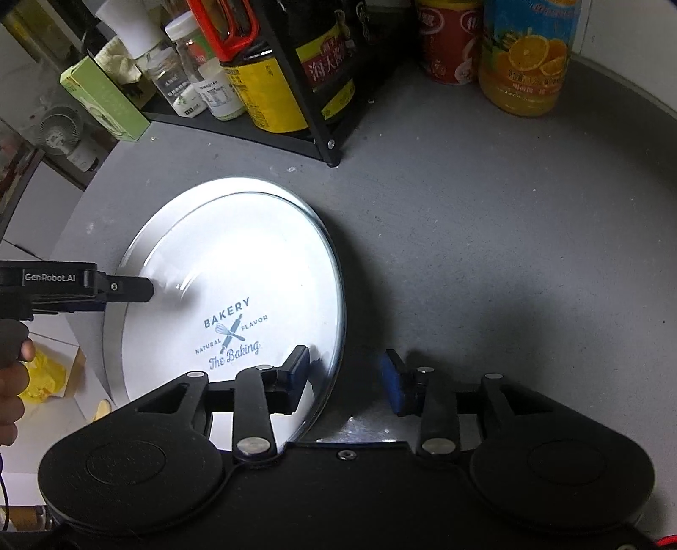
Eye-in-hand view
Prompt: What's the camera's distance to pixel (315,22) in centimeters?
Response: 16.4

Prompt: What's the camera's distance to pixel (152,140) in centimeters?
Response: 34.8

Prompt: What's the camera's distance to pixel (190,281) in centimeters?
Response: 20.1

